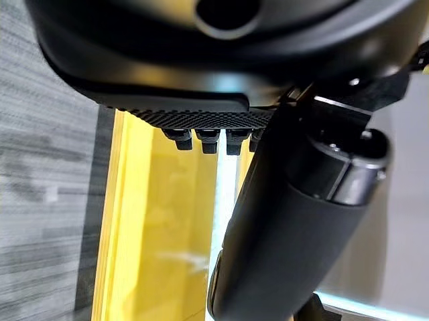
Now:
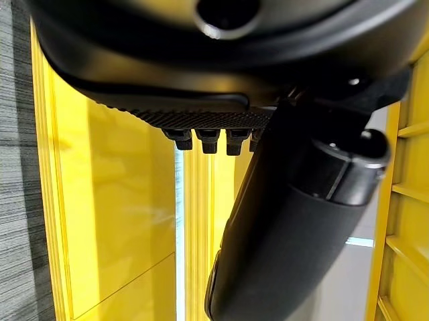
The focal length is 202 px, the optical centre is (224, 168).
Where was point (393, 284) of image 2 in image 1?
out of view
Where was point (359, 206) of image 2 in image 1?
on the gripper
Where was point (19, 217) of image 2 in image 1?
[74, 258]
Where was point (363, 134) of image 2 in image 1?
on the gripper
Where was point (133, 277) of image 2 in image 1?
out of view
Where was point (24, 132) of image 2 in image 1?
[94, 183]
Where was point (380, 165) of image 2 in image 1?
on the gripper
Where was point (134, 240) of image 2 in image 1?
[167, 292]
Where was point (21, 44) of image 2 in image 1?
[103, 112]
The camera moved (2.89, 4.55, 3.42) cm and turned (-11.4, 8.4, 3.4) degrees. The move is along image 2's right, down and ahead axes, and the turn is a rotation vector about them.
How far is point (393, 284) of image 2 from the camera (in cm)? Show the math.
Match in image 1: out of view, so can't triangulate
Depth ≈ 37.6 cm
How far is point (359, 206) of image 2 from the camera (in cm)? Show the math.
Match in image 1: it moves with the camera, so can't triangulate
Depth ≈ 6.8 cm
